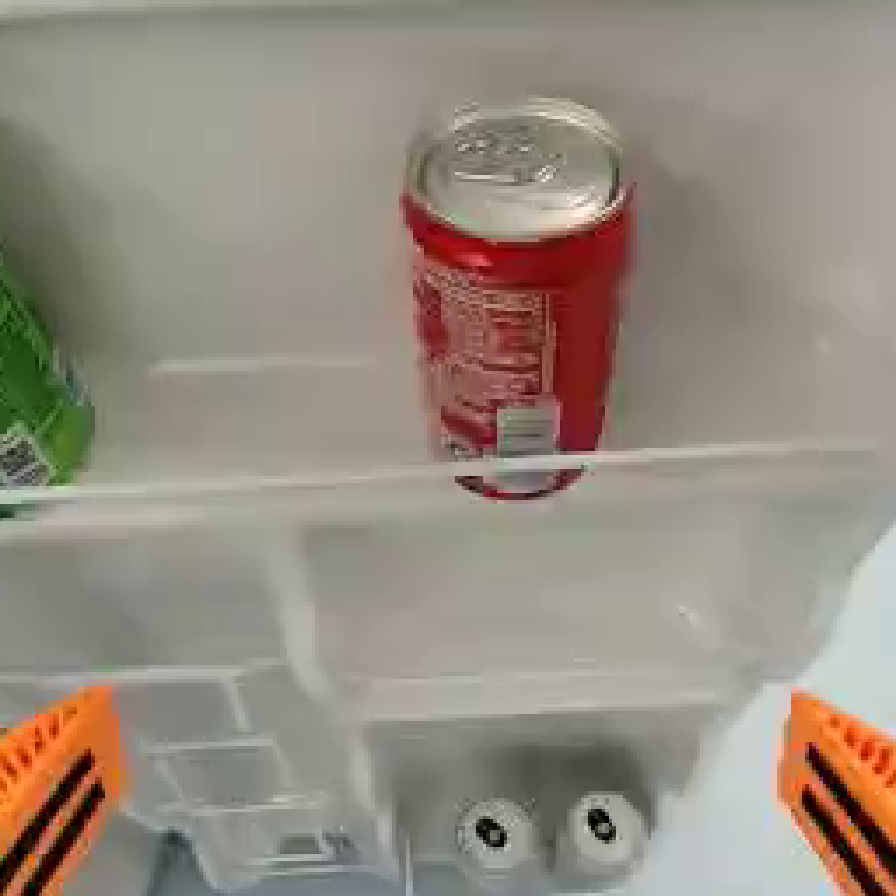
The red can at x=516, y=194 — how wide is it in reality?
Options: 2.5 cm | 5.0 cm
5.0 cm
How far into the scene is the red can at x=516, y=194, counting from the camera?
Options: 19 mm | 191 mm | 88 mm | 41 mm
191 mm
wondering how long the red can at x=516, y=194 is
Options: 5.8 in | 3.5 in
3.5 in
